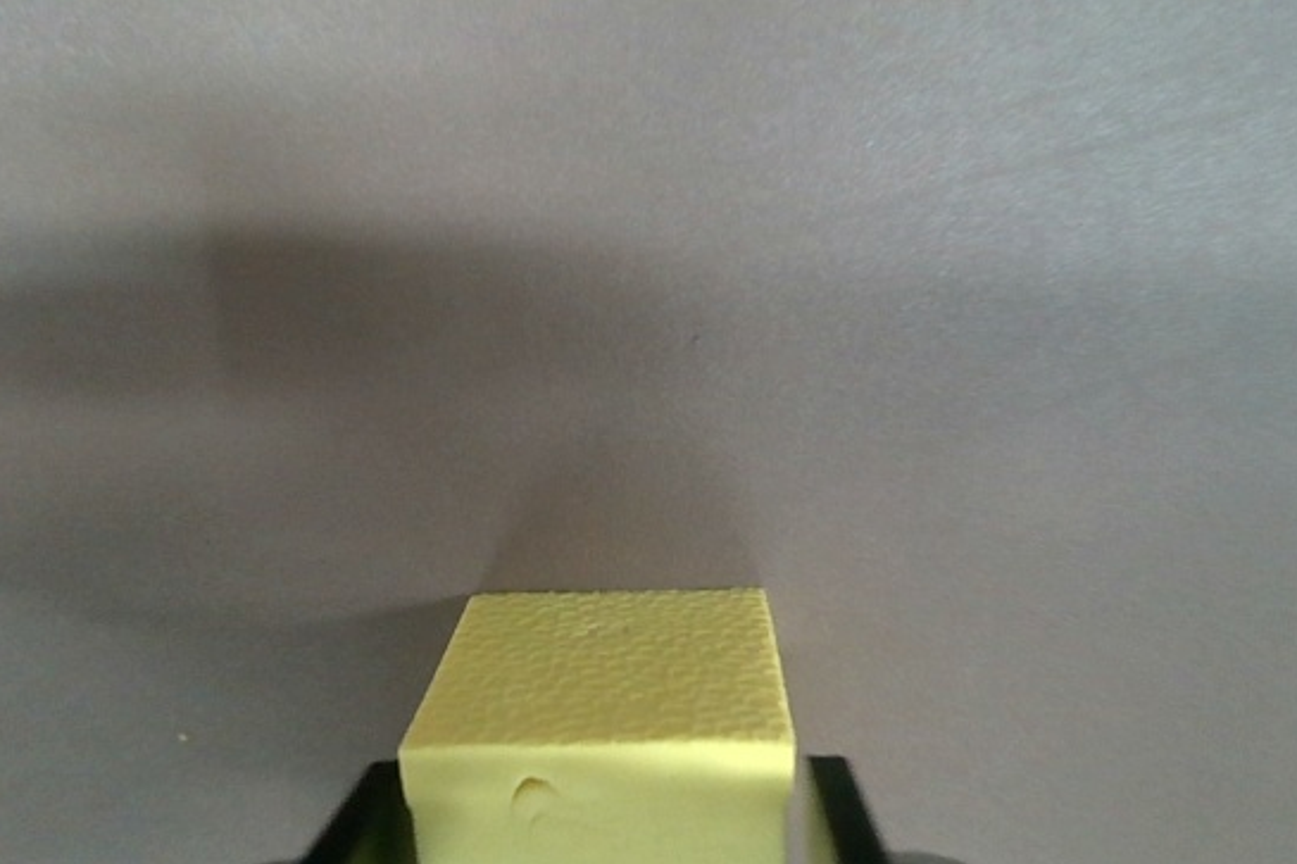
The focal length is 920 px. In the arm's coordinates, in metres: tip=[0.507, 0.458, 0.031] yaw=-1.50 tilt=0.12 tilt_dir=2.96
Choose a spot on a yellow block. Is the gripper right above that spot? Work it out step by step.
Yellow block: pixel (600, 800)
Spot straight below the gripper: (609, 793)
Error right in the picture ≈ 0.001 m
Error up in the picture ≈ 0.016 m
Picture right, in the arm's axes = (cos(yaw), sin(yaw)) = (cos(-1.50), sin(-1.50)) = (0.071, -0.997)
Picture up, in the arm's axes = (-sin(yaw), cos(yaw)) = (0.997, 0.071)
Move = error right × picture right + error up × picture up = 0.001 × (0.071, -0.997) + 0.016 × (0.997, 0.071) = (0.016, 0.000) m
Target = tip + move = (0.507, 0.458) + (0.016, 0.000) = (0.523, 0.458) m
Distance to move = √(0.016² + 0.000²) = 0.016 m
Lined up (within 0.02 m)? 0.016 < 0.02, so yes
